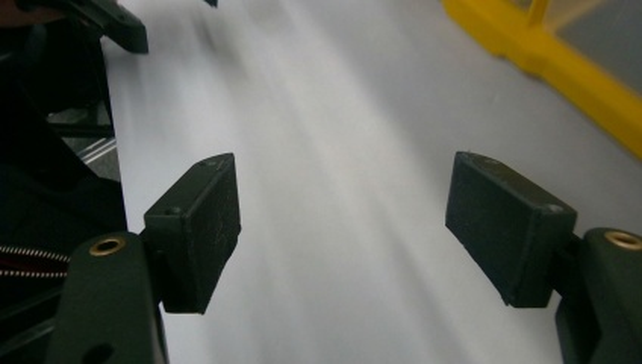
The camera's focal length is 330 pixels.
**Give me the depth of pixel [412, 61]. I need it in centimetres. Answer in a sentence.**
The estimated depth of pixel [412, 61] from the camera is 22.0 centimeters.

**how far is pixel [453, 293] from pixel [512, 81] in real life
I need it in centimetres. Answer in a sentence.**
As the crow flies, pixel [512, 81] to pixel [453, 293] is 12.8 centimeters.

**Depth of pixel [161, 155] from the viewer? I need it in centimetres. Answer in a sentence.**
The distance between the lens and pixel [161, 155] is 25.1 centimeters.

**Give me the range from the camera to pixel [512, 81]. I need it in centimetres. Answer in a sentence.**
The camera depth at pixel [512, 81] is 19.2 centimeters.

**ok so pixel [453, 293] and pixel [491, 161], which one is further away from the camera in this shot
Answer in a sentence.**
Depth comparison of pixel [453, 293] and pixel [491, 161]: the farther is pixel [453, 293].

**From where this photo was taken, how far away is pixel [299, 225]? I need it in centimetres. Answer in a sentence.**
In this image, the depth of pixel [299, 225] is roughly 19.2 centimeters.

**Distance of pixel [432, 229] from the lens? I need it in centimetres. Answer in a sentence.**
The z-distance from the camera to pixel [432, 229] is 16.9 centimeters.

